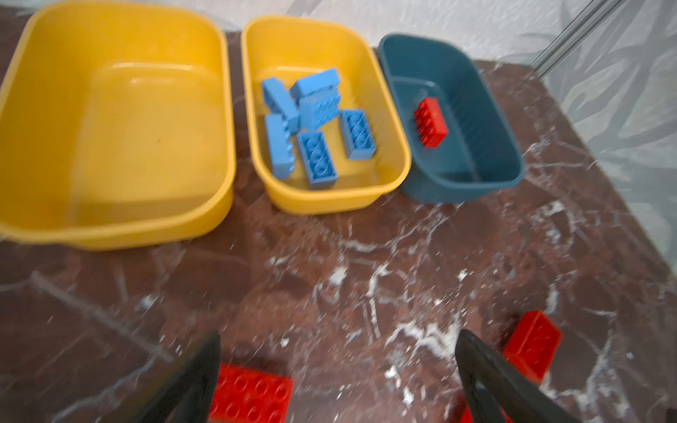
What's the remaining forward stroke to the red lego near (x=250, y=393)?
Around 4.6 centimetres forward.
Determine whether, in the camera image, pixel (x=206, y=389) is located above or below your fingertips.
In the camera image, pixel (x=206, y=389) is below the fingertips.
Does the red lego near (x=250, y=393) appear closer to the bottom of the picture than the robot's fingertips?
Yes.
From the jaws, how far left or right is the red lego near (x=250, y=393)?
Probably 6.6 centimetres to the left.
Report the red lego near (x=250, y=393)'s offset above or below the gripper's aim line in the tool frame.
Around 11.5 centimetres down, I think.
